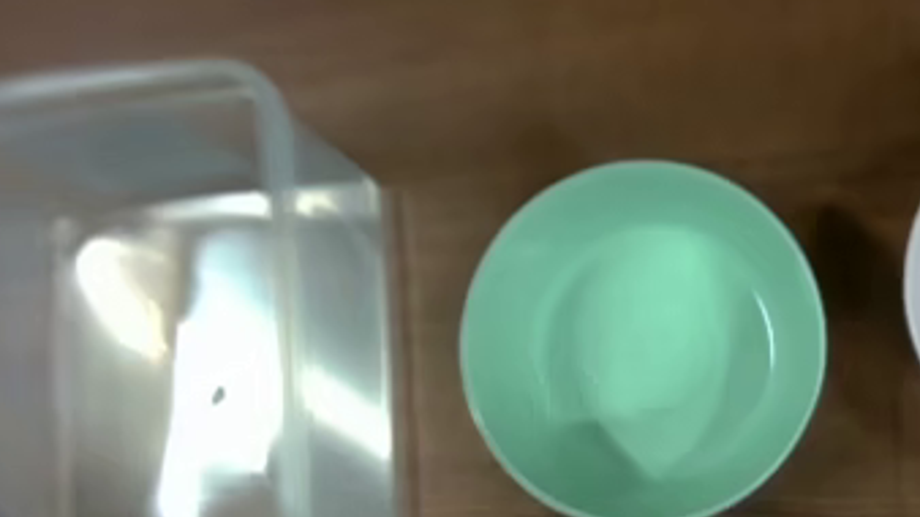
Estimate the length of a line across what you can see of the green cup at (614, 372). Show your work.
True size ≈ 11.7 cm
Opposite edges: (513, 474), (772, 215)
Size in the image = √((772 − 513)² + (474 − 215)²) = 366 px
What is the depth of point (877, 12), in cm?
31.0
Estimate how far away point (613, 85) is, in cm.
32.9
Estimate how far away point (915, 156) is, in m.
0.307
